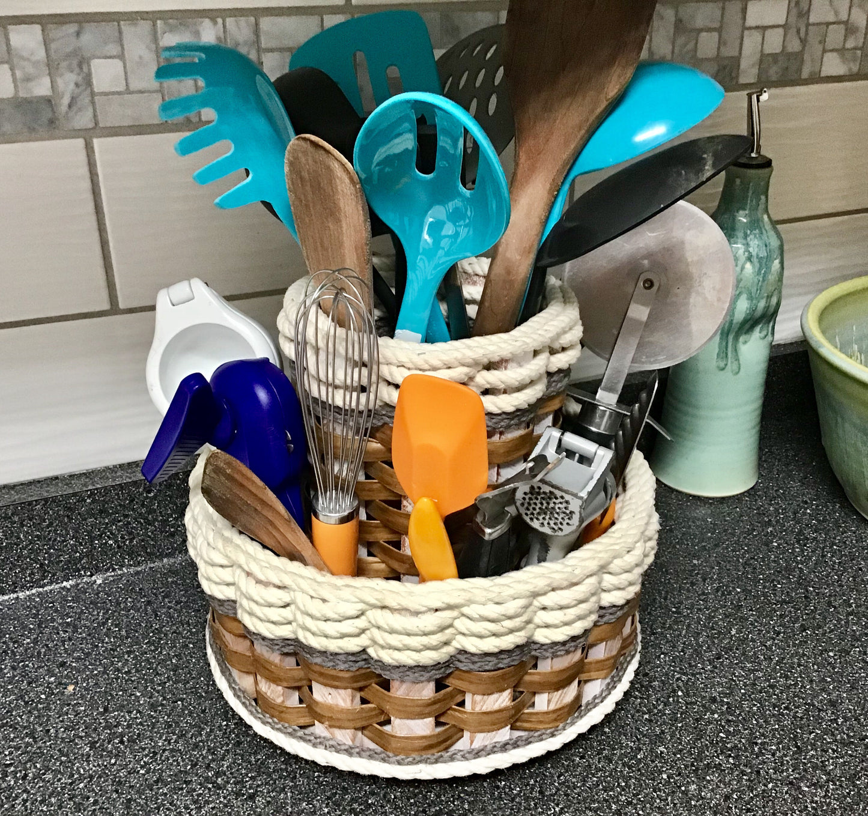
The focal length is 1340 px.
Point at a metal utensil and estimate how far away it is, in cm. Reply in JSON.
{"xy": [336, 408], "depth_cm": 76.1}
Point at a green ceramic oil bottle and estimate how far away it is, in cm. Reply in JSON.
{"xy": [734, 352], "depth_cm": 97.2}
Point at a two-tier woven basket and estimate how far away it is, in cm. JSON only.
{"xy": [432, 634], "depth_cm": 71.3}
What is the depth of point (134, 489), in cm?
94.7
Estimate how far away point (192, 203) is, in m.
0.910
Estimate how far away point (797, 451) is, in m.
1.122
